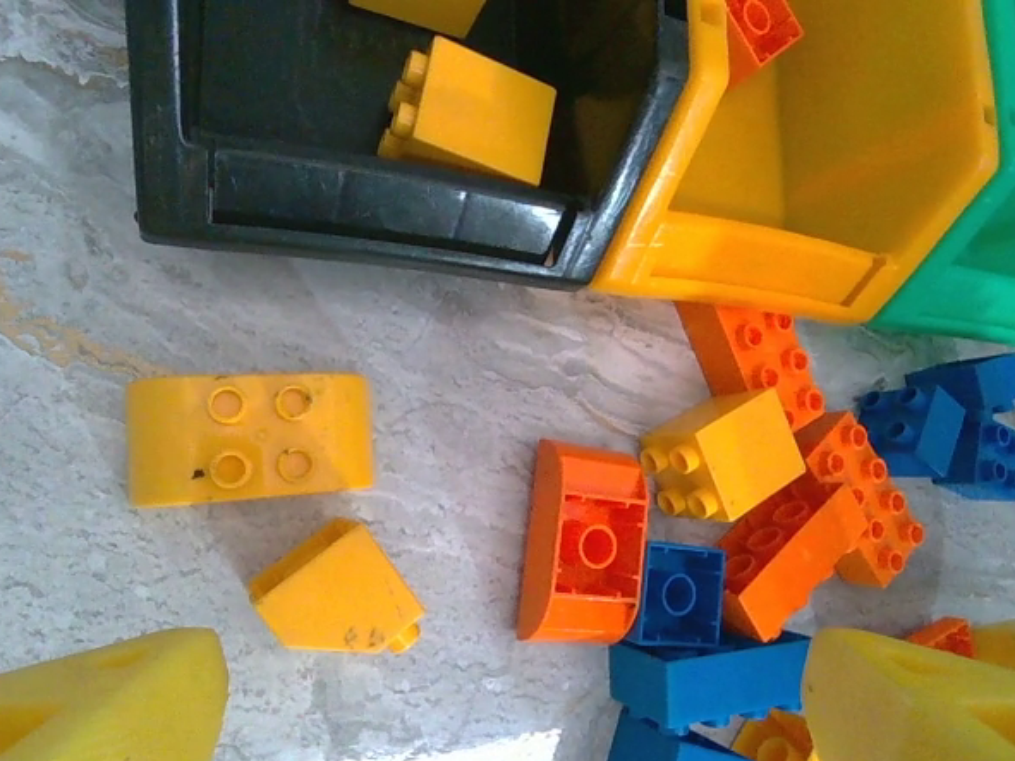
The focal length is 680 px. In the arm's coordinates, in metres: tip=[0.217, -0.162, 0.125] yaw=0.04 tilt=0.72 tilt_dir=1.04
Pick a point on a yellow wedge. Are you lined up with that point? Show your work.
Yellow wedge: at (337, 590)
Where the gripper would land, going straight down: (373, 597)
Gap right in the picture ~ -0.009 m
Gap up in the picture ~ 0.002 m
Picture right, in the arm's axes = (cos(yaw), sin(yaw)) = (cos(0.04), sin(0.04)) = (0.999, 0.040)
Picture up, in the arm's axes = (-sin(yaw), cos(yaw)) = (-0.040, 0.999)
Move = gap right * picture right + gap up * picture up = -0.009 * (0.999, 0.040) + 0.002 * (-0.040, 0.999) = (-0.009, 0.002) m
Goal = tip + move = (0.217, -0.162) + (-0.009, 0.002) = (0.208, -0.160) m
Length of the move = sqrt((-0.009)**2 + 0.002**2) = 0.009 m
Lined up (within 0.02 m)? 0.009 < 0.02, so yes
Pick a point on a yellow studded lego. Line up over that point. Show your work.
Yellow studded lego: at (246, 438)
Where the gripper would land, going straight down: (373, 597)
Gap right in the picture ~ -0.030 m
Gap up in the picture ~ 0.039 m
Picture right, in the arm's axes = (cos(yaw), sin(yaw)) = (cos(0.04), sin(0.04)) = (0.999, 0.040)
Picture up, in the arm's axes = (-sin(yaw), cos(yaw)) = (-0.040, 0.999)
Move = gap right * picture right + gap up * picture up = -0.030 * (0.999, 0.040) + 0.039 * (-0.040, 0.999) = (-0.032, 0.038) m
Goal = tip + move = (0.217, -0.162) + (-0.032, 0.038) = (0.185, -0.124) m
Length of the move = sqrt((-0.032)**2 + 0.038**2) = 0.050 m
Already lined up (within 0.02 m)? 0.050 >= 0.02, so no
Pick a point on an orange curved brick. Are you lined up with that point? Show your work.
Orange curved brick: at (586, 543)
Where the gripper would land, going straight down: (373, 597)
Gap right in the picture ~ 0.069 m
Gap up in the picture ~ 0.011 m
Picture right, in the arm's axes = (cos(yaw), sin(yaw)) = (cos(0.04), sin(0.04)) = (0.999, 0.040)
Picture up, in the arm's axes = (-sin(yaw), cos(yaw)) = (-0.040, 0.999)
Move = gap right * picture right + gap up * picture up = 0.069 * (0.999, 0.040) + 0.011 * (-0.040, 0.999) = (0.068, 0.014) m
Goal = tip + move = (0.217, -0.162) + (0.068, 0.014) = (0.285, -0.148) m
Length of the move = sqrt(0.068**2 + 0.014**2) = 0.069 m
Lined up (within 0.02 m)? 0.069 >= 0.02, so no
